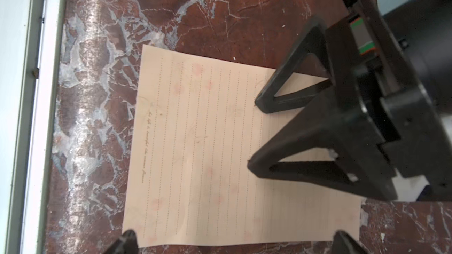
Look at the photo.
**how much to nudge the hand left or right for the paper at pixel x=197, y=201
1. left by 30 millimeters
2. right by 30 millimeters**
1

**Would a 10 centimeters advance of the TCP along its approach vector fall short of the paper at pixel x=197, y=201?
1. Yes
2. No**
2

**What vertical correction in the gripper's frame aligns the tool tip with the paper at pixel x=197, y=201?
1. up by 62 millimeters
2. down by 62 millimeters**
2

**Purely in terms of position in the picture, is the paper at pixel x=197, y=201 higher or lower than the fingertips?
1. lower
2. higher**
2

